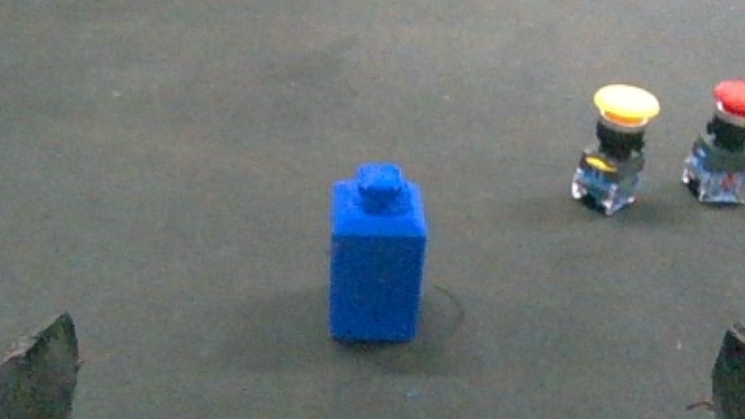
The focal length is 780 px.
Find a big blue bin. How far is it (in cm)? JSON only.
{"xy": [379, 227], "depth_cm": 37.7}
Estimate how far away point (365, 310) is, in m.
0.40
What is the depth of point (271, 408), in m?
0.37
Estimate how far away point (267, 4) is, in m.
0.89
